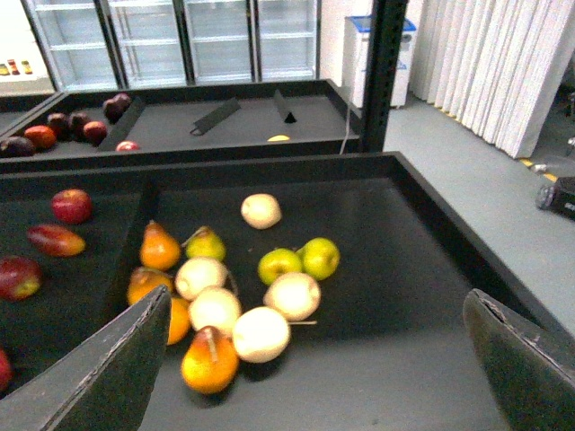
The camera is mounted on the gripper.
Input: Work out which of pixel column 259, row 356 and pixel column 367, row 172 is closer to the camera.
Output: pixel column 259, row 356
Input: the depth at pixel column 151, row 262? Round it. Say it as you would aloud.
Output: sixty-nine centimetres
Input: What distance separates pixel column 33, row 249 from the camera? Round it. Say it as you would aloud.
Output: seventy-six centimetres
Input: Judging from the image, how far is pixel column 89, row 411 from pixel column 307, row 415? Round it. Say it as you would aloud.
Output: forty-six centimetres
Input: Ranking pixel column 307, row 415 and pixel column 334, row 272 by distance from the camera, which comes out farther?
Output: pixel column 334, row 272
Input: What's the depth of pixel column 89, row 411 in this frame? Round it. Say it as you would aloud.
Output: seven centimetres
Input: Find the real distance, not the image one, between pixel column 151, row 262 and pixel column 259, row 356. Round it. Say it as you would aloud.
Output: thirty-one centimetres
